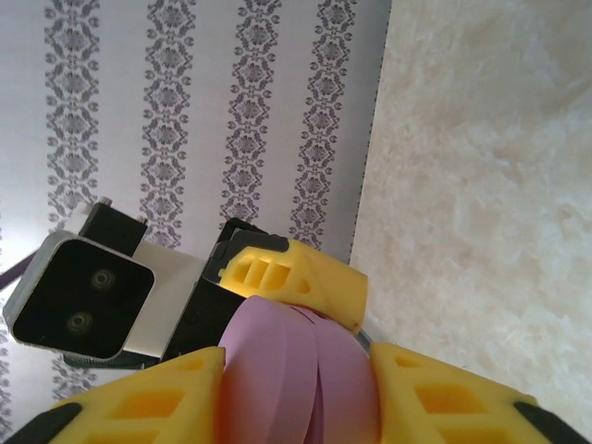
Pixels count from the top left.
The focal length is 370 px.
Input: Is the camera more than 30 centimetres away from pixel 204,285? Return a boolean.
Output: false
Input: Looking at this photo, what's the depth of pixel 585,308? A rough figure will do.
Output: That's 28 centimetres.
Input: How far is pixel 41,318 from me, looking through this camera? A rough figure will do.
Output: Roughly 13 centimetres.
